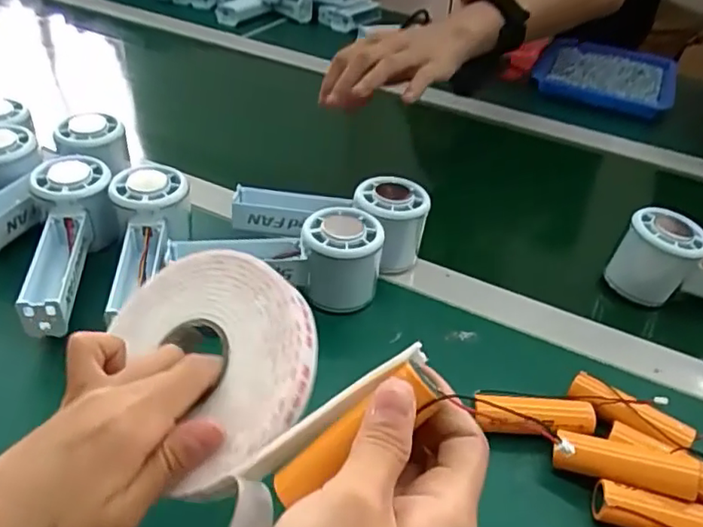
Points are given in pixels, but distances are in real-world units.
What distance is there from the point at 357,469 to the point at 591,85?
31.02 inches

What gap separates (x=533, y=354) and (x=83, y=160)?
0.367 metres

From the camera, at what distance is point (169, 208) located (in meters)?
0.433

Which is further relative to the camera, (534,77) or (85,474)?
(534,77)

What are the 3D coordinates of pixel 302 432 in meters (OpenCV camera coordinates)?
(-0.019, 0.066, 0.234)

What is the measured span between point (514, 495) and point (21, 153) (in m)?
0.437

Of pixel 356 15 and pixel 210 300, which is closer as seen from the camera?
pixel 210 300

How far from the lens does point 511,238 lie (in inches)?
38.98

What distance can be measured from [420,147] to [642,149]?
0.894 feet

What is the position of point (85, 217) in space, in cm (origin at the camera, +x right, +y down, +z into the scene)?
(-19.8, -3.5, 44.1)

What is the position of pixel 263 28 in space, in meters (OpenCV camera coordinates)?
(-0.131, -0.350, 0.887)

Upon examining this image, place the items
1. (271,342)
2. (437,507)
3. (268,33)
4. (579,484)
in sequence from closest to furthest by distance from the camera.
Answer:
(437,507), (271,342), (579,484), (268,33)

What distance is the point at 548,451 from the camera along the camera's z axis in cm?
36.1

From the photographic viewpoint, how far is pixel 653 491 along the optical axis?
322mm

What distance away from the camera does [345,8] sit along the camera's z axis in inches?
36.57

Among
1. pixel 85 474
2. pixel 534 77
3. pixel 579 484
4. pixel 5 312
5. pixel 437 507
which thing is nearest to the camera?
pixel 437 507

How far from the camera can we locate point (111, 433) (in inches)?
8.80

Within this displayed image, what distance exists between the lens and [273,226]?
467 millimetres

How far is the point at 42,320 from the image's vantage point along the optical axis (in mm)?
375

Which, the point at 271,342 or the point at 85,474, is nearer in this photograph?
the point at 85,474

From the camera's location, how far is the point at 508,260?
1019 millimetres

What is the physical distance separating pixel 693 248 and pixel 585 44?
52.5 cm

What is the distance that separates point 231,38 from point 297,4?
0.416 ft
